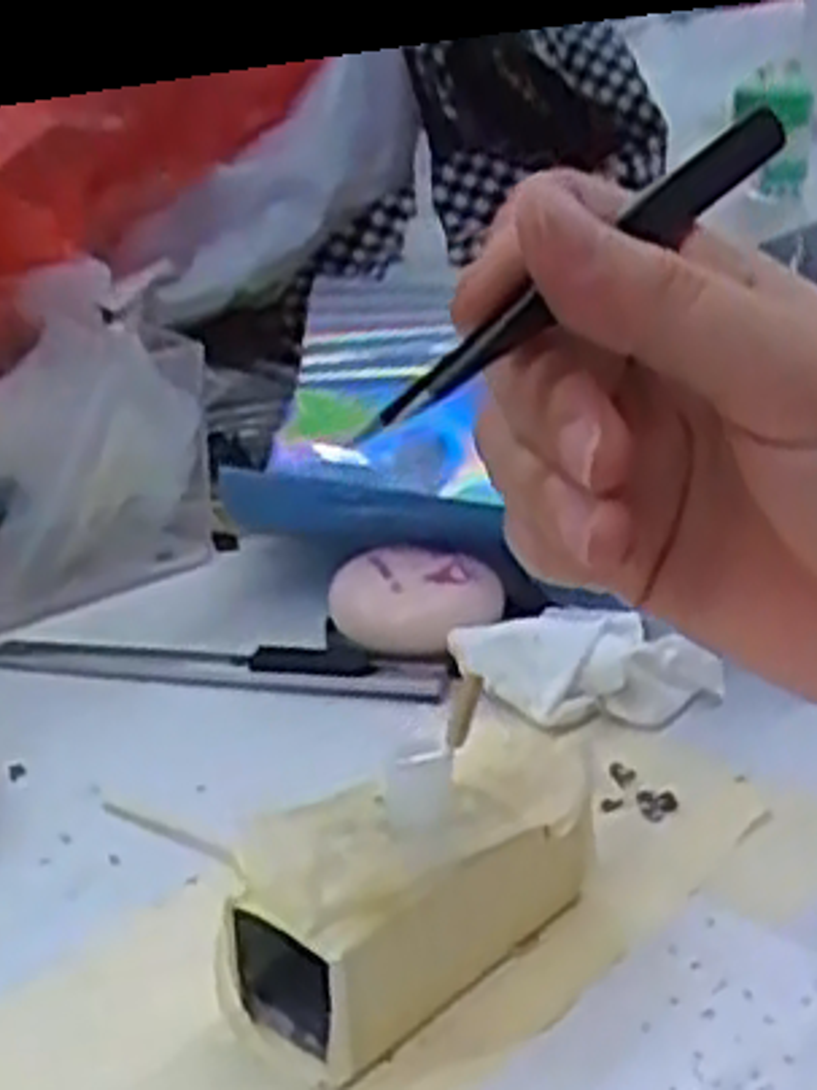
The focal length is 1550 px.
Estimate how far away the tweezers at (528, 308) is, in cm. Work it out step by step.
Edge pixels: (355, 442), (781, 121)
Actual size across the view ≈ 9.5 cm
Size in pixels = √((781 − 355)² + (442 − 121)²) = 533 px
Distance from the camera = focal length × actual size / size in pixels = 1550 × 9.5 / 533 = 27.6 cm
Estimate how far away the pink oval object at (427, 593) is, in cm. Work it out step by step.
Edge pixels: (326, 599), (505, 599)
Actual size across the view ≈ 5.1 cm
Size in pixels = 505 − 326 = 179 px
Distance from the camera = focal length × actual size / size in pixels = 1550 × 5.1 / 179 = 44.2 cm
